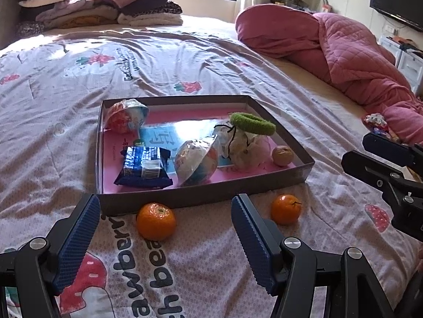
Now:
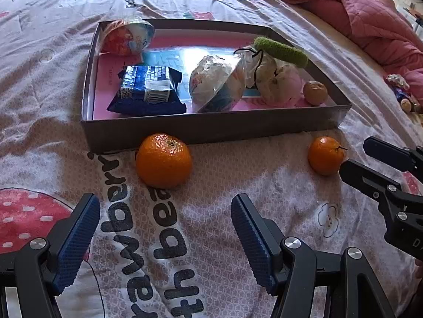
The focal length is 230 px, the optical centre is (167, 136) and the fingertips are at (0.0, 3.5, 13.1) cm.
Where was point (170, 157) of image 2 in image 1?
[159, 220]
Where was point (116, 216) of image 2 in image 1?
[124, 259]
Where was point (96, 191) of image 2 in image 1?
[108, 242]
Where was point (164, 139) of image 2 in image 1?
[155, 207]
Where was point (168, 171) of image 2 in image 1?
[158, 228]
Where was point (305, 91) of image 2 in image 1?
[274, 155]
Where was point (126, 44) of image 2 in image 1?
[126, 124]
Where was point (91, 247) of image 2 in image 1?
[107, 280]
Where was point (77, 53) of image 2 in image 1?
[85, 128]
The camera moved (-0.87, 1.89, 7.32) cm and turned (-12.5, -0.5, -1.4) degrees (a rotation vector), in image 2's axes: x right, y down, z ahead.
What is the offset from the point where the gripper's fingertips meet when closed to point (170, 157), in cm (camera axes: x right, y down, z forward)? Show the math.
In image 1: (159, 220)
Lens distortion: small
Without the rotation = (159, 220) rotated by (12.5, 0.5, 1.4) degrees = (160, 166)
Disparity in x = 160 - 170 = -10 px
Pixels from centre = 160 - 167 = -7 px
Depth = (focal length * move right - pixels from centre * move ahead) / disparity = (230 * (-0.87) - (-7) * 7.32) / (-10) = (-200.1 - (-51.24)) / (-10) = -148.86 / (-10) = 14.9 cm
Right of the camera = (x - centre x) * depth / focal length = (170 - 167) * 14.9 / 230 = 0.2 cm
Down from the camera = (y - centre y) * depth / focal length = (157 - 136) * 14.9 / 230 = 1.4 cm
From the fingertips = (right, down, depth) - fingertips = (0.2, 1.4, 14.9) - (0.0, 3.5, 13.1) = (0.2, -2.1, 1.8) cm
Would closing now pinch that exact spot? no
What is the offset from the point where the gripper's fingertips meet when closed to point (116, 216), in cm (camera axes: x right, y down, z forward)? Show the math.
In image 1: (124, 259)
Lens distortion: too large to triangulate
Estimated depth ~ 14.4 cm
Right of the camera ~ -3.4 cm
Down from the camera ~ 5.3 cm
From the fingertips = (right, down, depth) - fingertips = (-3.4, 5.3, 14.4) - (0.0, 3.5, 13.1) = (-3.4, 1.8, 1.3) cm
Would closing now pinch that exact spot? no
